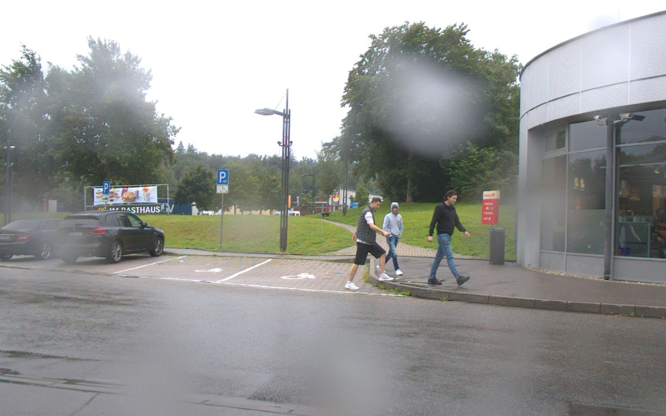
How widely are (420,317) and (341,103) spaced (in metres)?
38.6

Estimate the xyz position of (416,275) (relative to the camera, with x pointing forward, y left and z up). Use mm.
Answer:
(14093, -1924, -1481)

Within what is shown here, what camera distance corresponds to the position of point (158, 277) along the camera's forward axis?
15.8 meters

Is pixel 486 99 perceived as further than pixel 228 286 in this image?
Yes

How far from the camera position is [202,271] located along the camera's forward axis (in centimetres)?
1708

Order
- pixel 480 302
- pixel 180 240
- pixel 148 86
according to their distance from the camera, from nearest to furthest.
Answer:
pixel 480 302 < pixel 180 240 < pixel 148 86

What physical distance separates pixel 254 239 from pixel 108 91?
3888 centimetres

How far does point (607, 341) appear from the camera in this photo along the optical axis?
7.61 meters

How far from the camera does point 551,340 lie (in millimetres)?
7646

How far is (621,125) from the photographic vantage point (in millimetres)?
14171

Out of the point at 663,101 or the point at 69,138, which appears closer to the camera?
the point at 663,101

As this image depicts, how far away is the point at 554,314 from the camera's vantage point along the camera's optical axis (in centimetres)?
966

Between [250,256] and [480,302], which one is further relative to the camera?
[250,256]

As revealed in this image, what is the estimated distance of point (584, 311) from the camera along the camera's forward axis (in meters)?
9.88

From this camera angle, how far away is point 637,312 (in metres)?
9.61

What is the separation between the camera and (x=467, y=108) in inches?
1989

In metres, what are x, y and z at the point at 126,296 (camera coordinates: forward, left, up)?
(11.88, 3.98, -1.62)

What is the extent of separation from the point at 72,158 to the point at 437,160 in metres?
31.8

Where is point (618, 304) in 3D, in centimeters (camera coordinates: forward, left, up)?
(975, -454, -146)

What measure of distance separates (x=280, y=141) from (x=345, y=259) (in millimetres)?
6028

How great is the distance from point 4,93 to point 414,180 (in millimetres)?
36469

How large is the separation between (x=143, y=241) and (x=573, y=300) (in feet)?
51.0

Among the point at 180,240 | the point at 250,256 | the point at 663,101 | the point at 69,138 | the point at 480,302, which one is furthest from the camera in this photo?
the point at 69,138
